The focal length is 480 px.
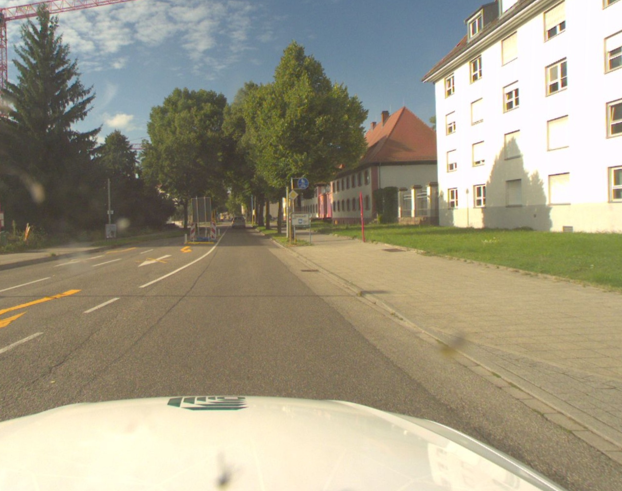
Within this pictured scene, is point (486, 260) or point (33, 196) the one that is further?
point (33, 196)

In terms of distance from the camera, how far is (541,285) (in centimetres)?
1080

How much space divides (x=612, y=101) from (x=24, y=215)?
35568mm

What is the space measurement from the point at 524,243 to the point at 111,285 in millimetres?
14411

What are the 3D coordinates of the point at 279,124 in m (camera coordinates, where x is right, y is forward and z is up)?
(-1.72, 24.22, 6.09)

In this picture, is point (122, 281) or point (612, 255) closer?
point (122, 281)

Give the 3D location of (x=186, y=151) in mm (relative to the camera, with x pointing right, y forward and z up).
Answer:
(-12831, 46980, 9497)

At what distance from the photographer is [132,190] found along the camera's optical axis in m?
54.1

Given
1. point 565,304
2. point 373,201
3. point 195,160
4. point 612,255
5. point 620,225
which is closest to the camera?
point 565,304

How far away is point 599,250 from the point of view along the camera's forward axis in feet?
54.1

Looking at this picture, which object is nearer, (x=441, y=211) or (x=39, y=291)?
(x=39, y=291)

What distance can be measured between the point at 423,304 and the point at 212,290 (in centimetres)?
421

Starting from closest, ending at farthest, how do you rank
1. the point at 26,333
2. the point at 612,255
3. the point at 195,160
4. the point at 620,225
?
the point at 26,333
the point at 612,255
the point at 620,225
the point at 195,160

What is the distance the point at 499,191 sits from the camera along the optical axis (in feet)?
104

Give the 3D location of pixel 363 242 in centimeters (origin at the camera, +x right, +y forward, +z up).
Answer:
(240, 2550, 17)

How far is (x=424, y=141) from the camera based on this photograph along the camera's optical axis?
192 feet

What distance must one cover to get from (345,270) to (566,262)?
5108mm

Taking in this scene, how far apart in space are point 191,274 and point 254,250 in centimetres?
1070

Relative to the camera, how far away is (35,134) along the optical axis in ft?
101

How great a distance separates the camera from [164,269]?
14279 mm

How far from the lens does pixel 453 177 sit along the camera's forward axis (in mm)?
37432

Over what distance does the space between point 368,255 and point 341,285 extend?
274 inches

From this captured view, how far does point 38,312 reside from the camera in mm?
7203
